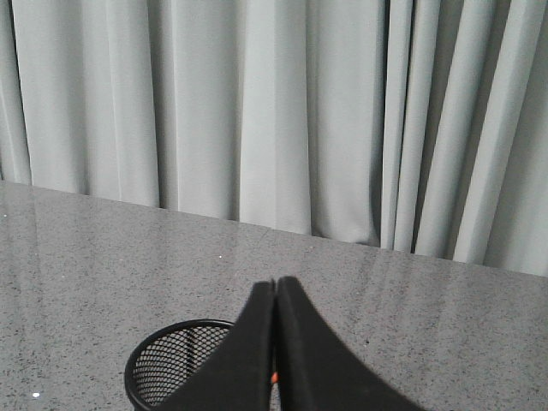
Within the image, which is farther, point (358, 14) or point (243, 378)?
point (358, 14)

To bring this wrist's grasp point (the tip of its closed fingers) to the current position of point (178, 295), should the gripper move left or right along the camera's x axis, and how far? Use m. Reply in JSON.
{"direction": "left", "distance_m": 0.118}

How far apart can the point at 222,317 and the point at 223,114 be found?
36.6 cm

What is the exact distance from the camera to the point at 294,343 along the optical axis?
80 millimetres

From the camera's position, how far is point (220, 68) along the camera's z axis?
2.247ft

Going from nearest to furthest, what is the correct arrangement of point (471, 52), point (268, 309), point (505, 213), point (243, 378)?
1. point (243, 378)
2. point (268, 309)
3. point (471, 52)
4. point (505, 213)

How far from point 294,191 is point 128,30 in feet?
1.209

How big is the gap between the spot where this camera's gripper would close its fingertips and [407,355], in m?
0.358

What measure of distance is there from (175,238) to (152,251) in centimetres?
5.4

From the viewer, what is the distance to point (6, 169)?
83.1cm

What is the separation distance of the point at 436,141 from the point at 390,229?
0.508 feet

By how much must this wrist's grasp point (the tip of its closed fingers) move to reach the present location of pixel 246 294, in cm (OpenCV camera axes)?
(-3.9, 8.8, 39.4)

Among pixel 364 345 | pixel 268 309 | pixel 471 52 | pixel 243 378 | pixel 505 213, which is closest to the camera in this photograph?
pixel 243 378

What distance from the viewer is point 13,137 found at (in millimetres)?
785

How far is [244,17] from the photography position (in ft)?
2.134

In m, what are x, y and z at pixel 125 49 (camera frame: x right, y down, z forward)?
(-0.244, -0.237, 0.679)

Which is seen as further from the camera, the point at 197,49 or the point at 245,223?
the point at 245,223

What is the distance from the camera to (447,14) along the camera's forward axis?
59.9 cm

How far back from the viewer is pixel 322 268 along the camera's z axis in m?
0.591

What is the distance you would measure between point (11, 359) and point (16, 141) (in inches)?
21.26

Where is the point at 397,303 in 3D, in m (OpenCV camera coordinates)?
(0.148, 0.132, 0.519)

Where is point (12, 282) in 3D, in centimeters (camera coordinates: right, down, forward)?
(-31.3, 10.1, 50.0)

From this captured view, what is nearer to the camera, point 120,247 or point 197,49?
point 120,247

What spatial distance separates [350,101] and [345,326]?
358 mm

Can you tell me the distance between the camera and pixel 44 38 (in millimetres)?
718

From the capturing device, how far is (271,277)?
1.824 feet

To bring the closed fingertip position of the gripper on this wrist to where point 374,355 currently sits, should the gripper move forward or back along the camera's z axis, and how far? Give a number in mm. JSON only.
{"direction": "forward", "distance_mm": 304}
